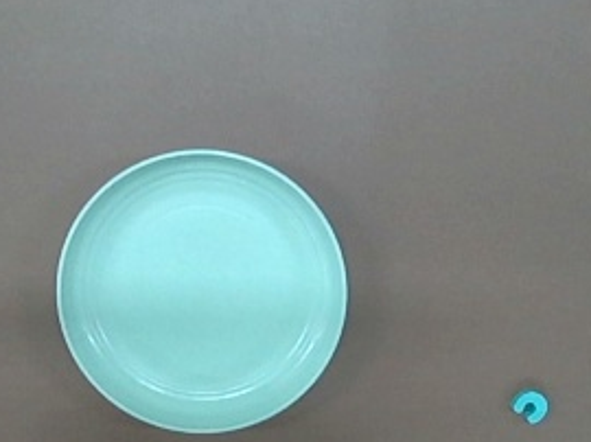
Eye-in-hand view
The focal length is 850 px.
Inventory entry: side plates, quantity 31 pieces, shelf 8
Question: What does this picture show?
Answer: It shows a round, pale green plate on a plain grey-brown surface, with a small turquoise C-shaped object off to the right.

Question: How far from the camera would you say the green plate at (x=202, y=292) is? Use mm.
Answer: About 592 mm

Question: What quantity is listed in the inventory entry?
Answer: The listed quantity is 31 pieces.

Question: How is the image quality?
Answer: The picture is a little soft and grainy, but the objects are clear enough to make out.

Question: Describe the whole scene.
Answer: A round, mint-coloured plate with a raised rim sits empty on a plain grey-brown surface, left of centre. Near the bottom right corner is a small turquoise object shaped like a ring with a gap in it. The rest of the surface is bare.

